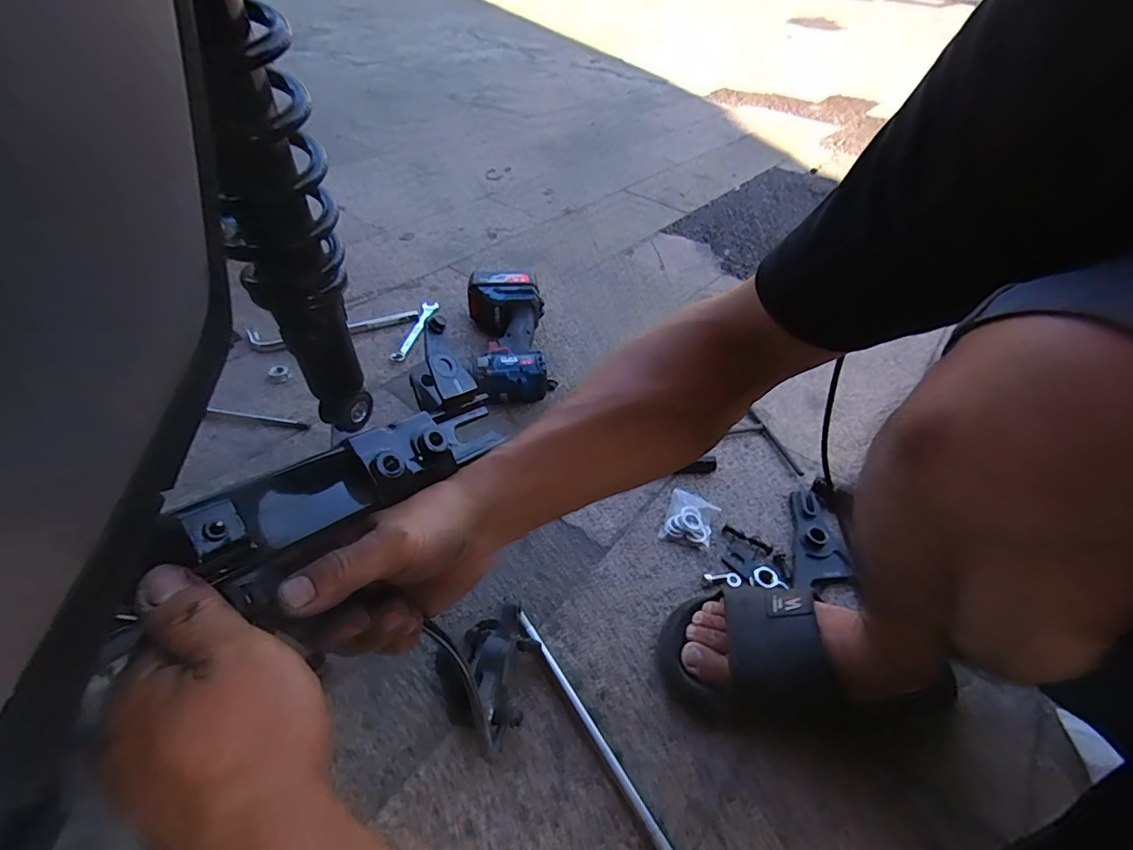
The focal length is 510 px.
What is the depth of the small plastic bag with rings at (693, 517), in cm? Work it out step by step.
Edge pixels: (698, 495), (682, 543)
True size parallel to the image plane ~ 5.9 cm
Size in pixels = sqrt((698 - 682)**2 + (543 - 495)**2) = 51 px
Depth = focal length * true size / size in pixels = 510 * 5.9 / 51 = 59.0 cm
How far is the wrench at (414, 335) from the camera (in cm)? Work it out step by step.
Edge pixels: (433, 302), (393, 362)
True size parallel to the image plane ~ 11.8 cm
Size in pixels = sqrt((433 - 393)**2 + (362 - 302)**2) = 72 px
Depth = focal length * true size / size in pixels = 510 * 11.8 / 72 = 83.6 cm
